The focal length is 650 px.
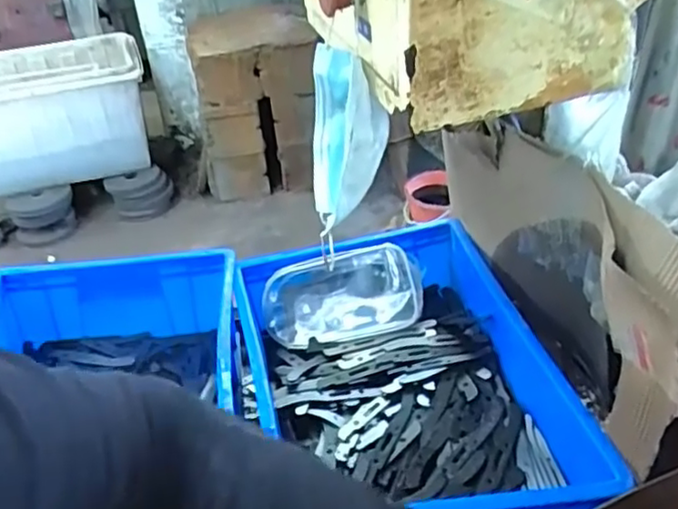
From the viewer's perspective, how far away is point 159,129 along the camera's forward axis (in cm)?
250.1

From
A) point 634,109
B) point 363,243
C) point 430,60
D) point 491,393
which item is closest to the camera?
point 430,60

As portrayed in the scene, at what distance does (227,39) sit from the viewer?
1965 millimetres

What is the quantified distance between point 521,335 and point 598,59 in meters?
0.321

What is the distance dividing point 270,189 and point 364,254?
1.467 metres

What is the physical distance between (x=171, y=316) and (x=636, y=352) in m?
0.586

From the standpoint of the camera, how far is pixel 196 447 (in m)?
0.280

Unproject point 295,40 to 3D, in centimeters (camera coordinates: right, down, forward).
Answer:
(-13.6, -66.3, 201.5)

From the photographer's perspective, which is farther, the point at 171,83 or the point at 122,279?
the point at 171,83

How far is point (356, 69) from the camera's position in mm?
547

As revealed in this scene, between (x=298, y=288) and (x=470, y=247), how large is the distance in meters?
0.222

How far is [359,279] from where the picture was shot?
82.3cm

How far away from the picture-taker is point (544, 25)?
0.478 meters

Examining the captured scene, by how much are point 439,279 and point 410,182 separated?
1.174 metres

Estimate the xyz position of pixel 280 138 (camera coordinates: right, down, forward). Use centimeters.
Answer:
(-19.8, -39.3, 221.3)

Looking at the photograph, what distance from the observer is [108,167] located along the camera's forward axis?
7.034ft

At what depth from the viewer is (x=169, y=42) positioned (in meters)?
2.250

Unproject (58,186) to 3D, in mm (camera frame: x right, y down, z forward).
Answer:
(-914, -223, 2125)

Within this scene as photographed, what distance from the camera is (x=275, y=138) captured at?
2130mm

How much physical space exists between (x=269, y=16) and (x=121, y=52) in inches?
19.42

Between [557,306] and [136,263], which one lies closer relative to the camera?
[557,306]

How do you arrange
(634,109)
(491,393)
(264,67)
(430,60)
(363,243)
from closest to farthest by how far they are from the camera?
(430,60) < (634,109) < (491,393) < (363,243) < (264,67)

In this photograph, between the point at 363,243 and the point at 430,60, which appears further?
the point at 363,243
